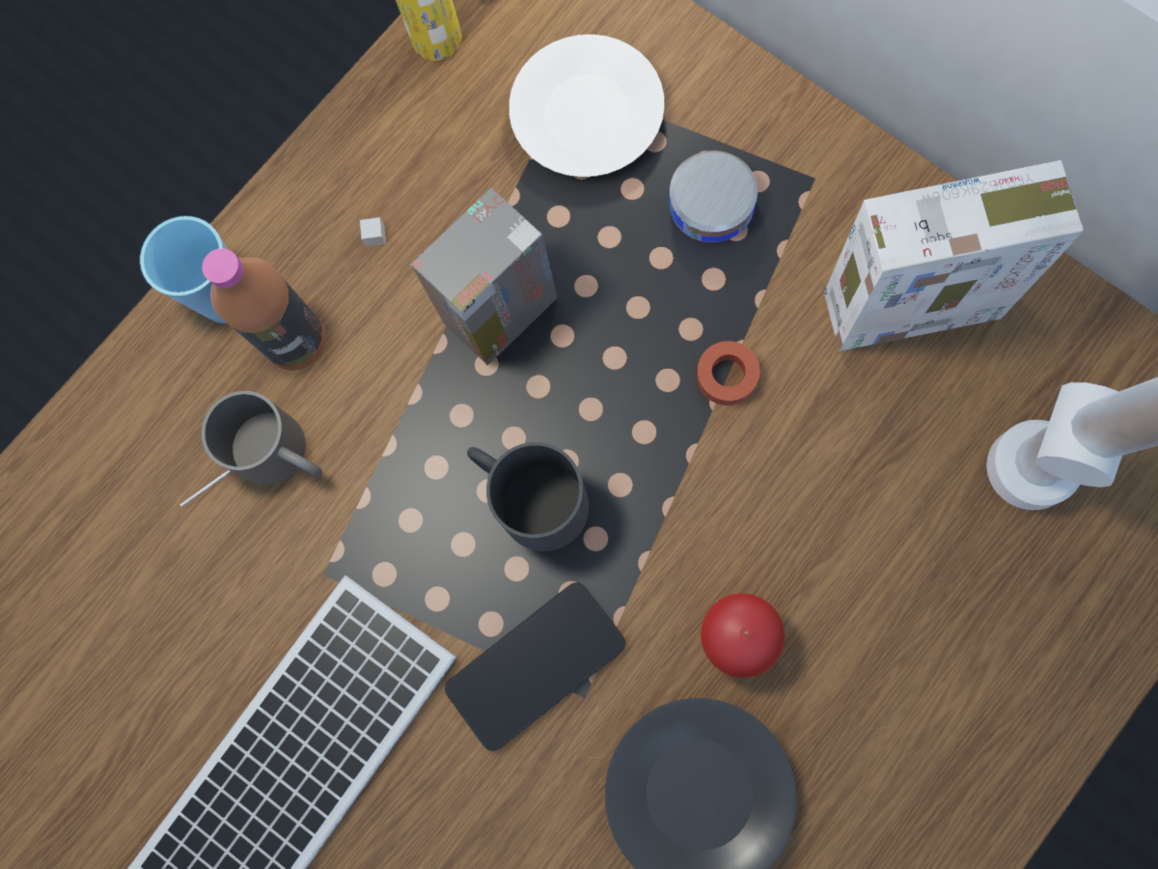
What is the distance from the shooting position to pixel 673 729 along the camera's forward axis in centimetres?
102.0

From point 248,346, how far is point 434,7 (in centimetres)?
37.8

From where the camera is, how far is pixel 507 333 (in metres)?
1.089

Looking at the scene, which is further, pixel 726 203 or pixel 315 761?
pixel 726 203

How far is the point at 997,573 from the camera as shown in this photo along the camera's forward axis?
1043 millimetres

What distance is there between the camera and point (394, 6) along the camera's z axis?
221.9 cm

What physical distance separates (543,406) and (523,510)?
0.342ft

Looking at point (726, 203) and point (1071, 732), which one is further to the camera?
point (726, 203)

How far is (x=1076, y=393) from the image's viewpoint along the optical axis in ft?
2.988

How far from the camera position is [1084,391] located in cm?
90.6

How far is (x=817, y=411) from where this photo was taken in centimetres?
108.6

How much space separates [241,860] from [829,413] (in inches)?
26.52

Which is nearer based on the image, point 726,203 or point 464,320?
point 464,320

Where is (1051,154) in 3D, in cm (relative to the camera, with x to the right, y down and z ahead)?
(48.4, -28.6, 116.5)

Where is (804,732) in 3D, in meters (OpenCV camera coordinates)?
(0.202, 0.267, 1.023)

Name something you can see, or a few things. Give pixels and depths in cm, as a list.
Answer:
- box [949,254]: 88.7 cm

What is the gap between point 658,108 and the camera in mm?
1143

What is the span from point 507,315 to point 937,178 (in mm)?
454
